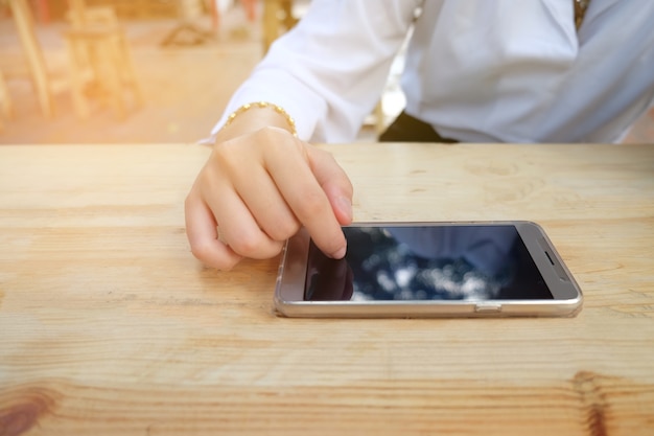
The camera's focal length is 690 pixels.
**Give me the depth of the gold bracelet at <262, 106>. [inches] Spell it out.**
twenty-one inches

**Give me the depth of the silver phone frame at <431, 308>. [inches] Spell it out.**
fourteen inches

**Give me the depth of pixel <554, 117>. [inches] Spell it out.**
twenty-six inches

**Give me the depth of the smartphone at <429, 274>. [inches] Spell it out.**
fifteen inches

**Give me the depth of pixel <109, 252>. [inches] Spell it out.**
sixteen inches

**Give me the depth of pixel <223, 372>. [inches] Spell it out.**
thirteen inches

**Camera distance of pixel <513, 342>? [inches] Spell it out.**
thirteen inches

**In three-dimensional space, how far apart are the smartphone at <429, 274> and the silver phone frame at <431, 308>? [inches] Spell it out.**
one inch

